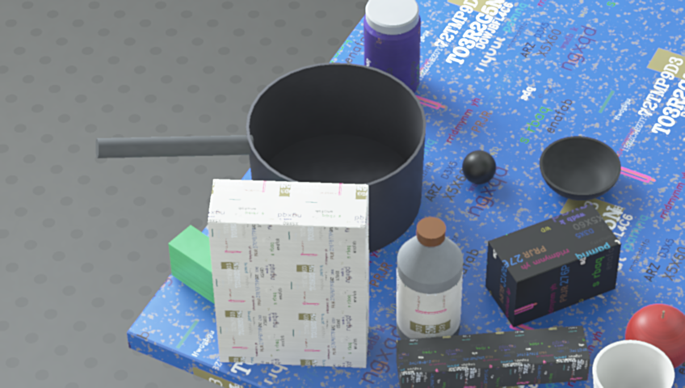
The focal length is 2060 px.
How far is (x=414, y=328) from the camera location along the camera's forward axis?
86.40 inches

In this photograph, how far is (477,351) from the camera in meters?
2.170

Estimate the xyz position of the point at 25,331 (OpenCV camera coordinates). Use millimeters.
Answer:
(-465, 202, 3025)

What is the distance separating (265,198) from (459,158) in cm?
40.9

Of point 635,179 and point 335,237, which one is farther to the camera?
point 635,179

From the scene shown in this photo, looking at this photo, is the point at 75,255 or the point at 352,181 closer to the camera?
the point at 352,181

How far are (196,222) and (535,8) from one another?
79.3 cm

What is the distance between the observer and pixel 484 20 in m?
2.576

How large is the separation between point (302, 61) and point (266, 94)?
1.083m

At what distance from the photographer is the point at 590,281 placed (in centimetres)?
224.3

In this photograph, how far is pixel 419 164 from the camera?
7.504 ft

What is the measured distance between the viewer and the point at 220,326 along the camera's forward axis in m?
2.166

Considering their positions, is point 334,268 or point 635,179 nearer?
point 334,268

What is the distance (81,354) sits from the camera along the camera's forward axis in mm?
2995

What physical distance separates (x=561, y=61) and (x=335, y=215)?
0.577 m

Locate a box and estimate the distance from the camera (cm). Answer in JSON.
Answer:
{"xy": [290, 272], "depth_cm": 209.5}

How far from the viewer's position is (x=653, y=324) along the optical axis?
7.075ft

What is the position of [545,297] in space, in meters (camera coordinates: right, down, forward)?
(0.219, 0.112, 2.225)
